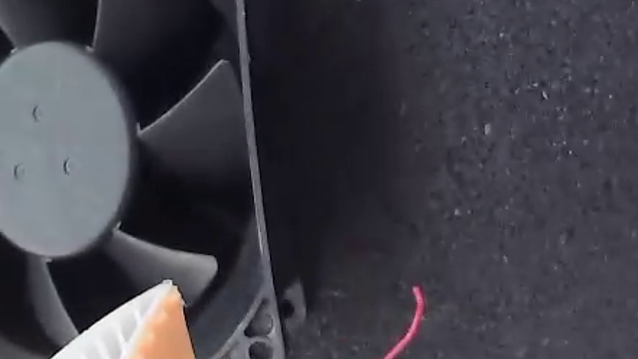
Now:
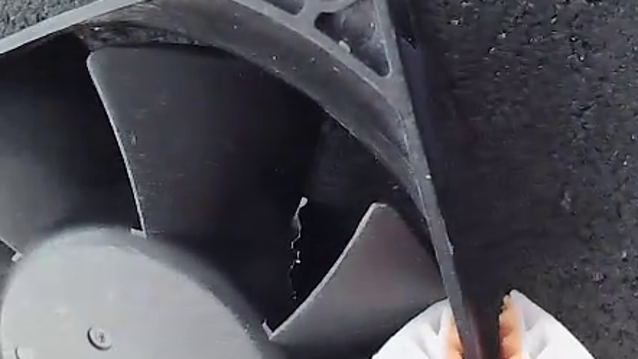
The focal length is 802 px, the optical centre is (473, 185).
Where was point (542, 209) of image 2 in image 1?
[388, 116]
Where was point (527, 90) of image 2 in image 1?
[375, 34]
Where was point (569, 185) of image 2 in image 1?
[406, 98]
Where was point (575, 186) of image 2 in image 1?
[410, 99]
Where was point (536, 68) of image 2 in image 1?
[381, 20]
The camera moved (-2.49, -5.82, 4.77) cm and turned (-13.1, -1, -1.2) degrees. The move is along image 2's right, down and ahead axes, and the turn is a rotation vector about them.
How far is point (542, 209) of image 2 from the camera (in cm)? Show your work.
In image 1: (388, 116)
Lens distortion: small
Without the rotation = (388, 116) rotated by (13.1, 1, 1.2) degrees = (402, -77)
Shift in y = -77 - 209 = -286 px
Pixels from centre = -77 - 185 = -262 px
Depth = (focal length · move down - pixels from centre · move ahead) / shift = (802 · (-5.82) - (-262) · 4.77) / (-286) = (-4667.64 - (-1249.74)) / (-286) = -3417.9 / (-286) = 12.0 cm
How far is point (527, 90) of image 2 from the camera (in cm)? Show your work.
In image 1: (375, 34)
Lens distortion: small
Without the rotation = (375, 34) rotated by (13.1, 1, 1.2) degrees = (388, -170)
Shift in y = -170 - 90 = -260 px
Pixels from centre = -170 - 185 = -355 px
Depth = (focal length · move down - pixels from centre · move ahead) / shift = (802 · (-5.82) - (-355) · 4.77) / (-260) = (-4667.64 - (-1693.35)) / (-260) = -2974.29 / (-260) = 11.4 cm
